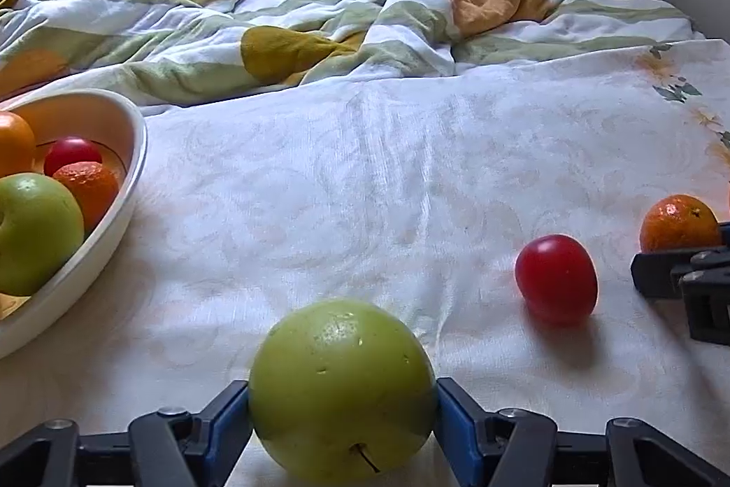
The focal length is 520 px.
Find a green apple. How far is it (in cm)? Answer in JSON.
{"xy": [341, 389], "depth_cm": 11.8}
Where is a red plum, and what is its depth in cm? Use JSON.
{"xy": [555, 279], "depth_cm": 17.1}
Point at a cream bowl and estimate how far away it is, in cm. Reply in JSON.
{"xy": [119, 222], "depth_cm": 20.2}
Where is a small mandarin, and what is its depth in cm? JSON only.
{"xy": [678, 222], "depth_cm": 17.3}
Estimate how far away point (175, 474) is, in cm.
7.9
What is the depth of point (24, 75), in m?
0.693
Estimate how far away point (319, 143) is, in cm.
25.8
